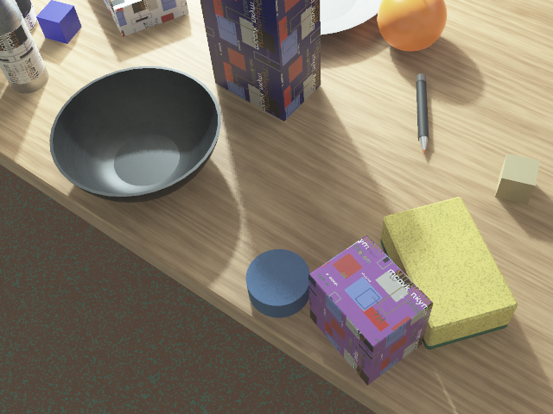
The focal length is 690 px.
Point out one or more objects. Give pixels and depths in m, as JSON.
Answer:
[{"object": "block", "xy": [59, 21], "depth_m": 0.773}, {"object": "cube", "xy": [518, 178], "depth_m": 0.616}]

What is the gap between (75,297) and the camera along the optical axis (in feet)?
4.722

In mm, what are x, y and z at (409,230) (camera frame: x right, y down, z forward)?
(113, 20, 579)

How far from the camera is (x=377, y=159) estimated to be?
675 millimetres

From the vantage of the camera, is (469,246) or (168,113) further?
(168,113)

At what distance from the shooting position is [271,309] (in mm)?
573

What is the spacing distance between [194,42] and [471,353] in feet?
1.509

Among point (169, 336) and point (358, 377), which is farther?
point (169, 336)

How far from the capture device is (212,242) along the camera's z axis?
2.072 ft

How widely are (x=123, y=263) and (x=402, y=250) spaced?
1014mm

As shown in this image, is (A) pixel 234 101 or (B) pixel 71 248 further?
(B) pixel 71 248

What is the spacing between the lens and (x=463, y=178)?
2.152 feet

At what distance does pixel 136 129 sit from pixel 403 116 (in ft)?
0.905

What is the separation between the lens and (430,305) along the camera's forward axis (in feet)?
1.645

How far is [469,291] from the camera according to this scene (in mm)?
544

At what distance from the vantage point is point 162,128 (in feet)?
2.322

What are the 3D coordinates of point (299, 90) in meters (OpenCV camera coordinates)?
(0.023, -0.120, 0.702)

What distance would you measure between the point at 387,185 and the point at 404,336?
0.184 metres
